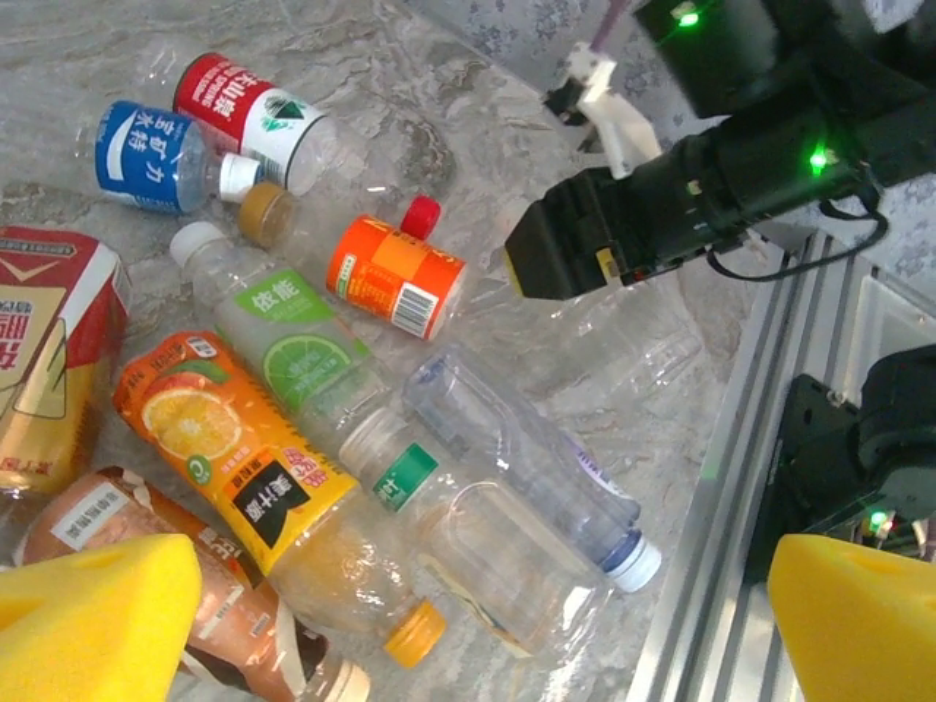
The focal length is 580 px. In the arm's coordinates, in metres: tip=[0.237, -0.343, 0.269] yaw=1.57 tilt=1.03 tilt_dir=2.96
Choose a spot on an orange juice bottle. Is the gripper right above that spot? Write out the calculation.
Orange juice bottle: pixel (303, 518)
Spot straight below the gripper: (351, 659)
Offset right in the image: about -0.032 m
Offset up in the image: about 0.056 m
Image right, in the arm's axes = (cos(yaw), sin(yaw)) = (cos(1.57), sin(1.57)) = (0.001, 1.000)
Image up, in the arm's axes = (-sin(yaw), cos(yaw)) = (-1.000, 0.001)
Move = offset right * image right + offset up * image up = -0.032 * (0.001, 1.000) + 0.056 * (-1.000, 0.001) = (-0.056, -0.032) m
Goal = tip + move = (0.237, -0.343) + (-0.056, -0.032) = (0.181, -0.375) m
Length of the move = sqrt((-0.056)^2 + (-0.032)^2) = 0.064 m
Lined up (within 0.02 m)? 0.064 >= 0.02, so no
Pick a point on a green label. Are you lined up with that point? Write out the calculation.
Green label: pixel (414, 467)
Spot straight below the gripper: (351, 659)
Offset right in the image: about 0.021 m
Offset up in the image: about 0.091 m
Image right, in the arm's axes = (cos(yaw), sin(yaw)) = (cos(1.57), sin(1.57)) = (0.001, 1.000)
Image up, in the arm's axes = (-sin(yaw), cos(yaw)) = (-1.000, 0.001)
Move = offset right * image right + offset up * image up = 0.021 * (0.001, 1.000) + 0.091 * (-1.000, 0.001) = (-0.091, 0.021) m
Goal = tip + move = (0.237, -0.343) + (-0.091, 0.021) = (0.146, -0.322) m
Length of the move = sqrt((-0.091)^2 + 0.021^2) = 0.093 m
Lined up (within 0.02 m)? 0.093 >= 0.02, so no
